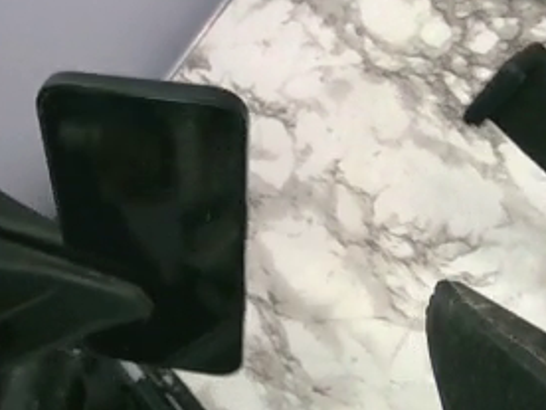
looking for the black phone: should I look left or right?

Left

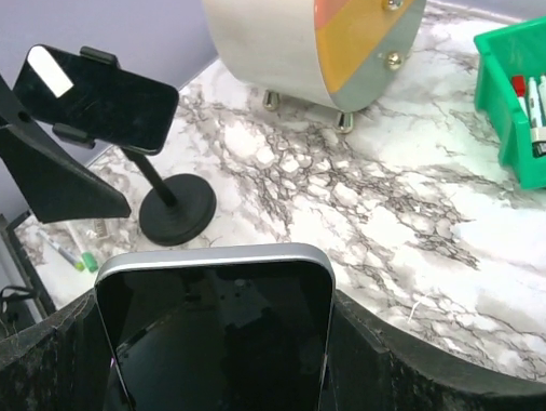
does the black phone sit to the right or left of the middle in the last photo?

Left

